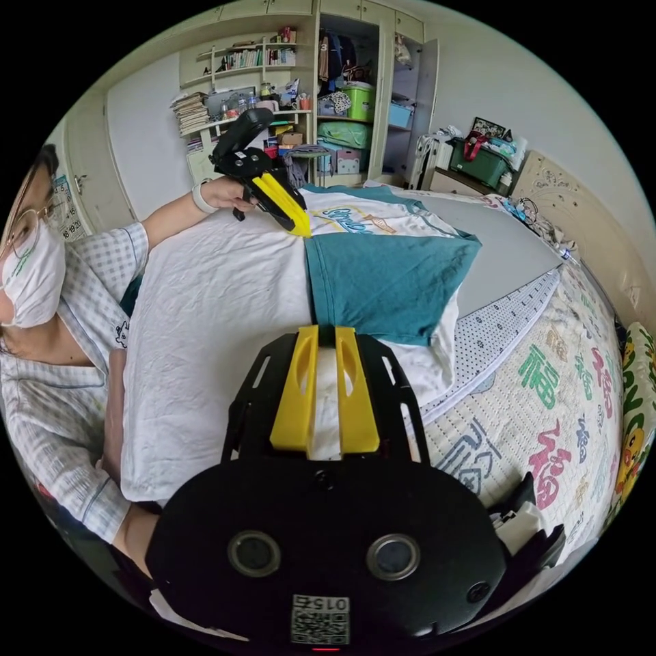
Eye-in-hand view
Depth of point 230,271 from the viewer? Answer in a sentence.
The depth is 31.3 cm.

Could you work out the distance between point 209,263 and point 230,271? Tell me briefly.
Close to 6.9 cm.

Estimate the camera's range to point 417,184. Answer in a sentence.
It's 184.1 cm away.

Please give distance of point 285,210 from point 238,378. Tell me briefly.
About 29.7 cm apart.

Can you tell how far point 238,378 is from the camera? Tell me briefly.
Looks like 20.9 cm.

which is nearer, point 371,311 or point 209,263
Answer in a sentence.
It's point 371,311.

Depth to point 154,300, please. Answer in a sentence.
It's 27.6 cm away.

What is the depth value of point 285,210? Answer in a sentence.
Its depth is about 31.0 cm.

